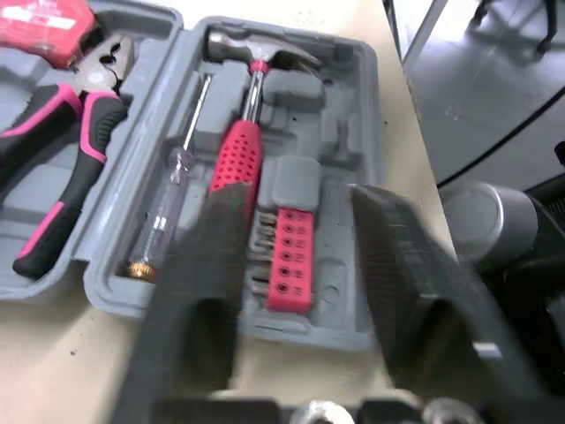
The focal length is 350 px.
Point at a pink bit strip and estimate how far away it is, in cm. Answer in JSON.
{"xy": [56, 209], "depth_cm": 14.0}
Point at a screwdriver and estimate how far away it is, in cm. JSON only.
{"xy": [155, 238], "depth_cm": 15.0}
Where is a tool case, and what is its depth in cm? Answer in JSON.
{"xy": [320, 117], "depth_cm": 20.5}
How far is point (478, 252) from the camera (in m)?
0.320
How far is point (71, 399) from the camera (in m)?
0.131
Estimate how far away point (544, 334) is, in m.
0.270
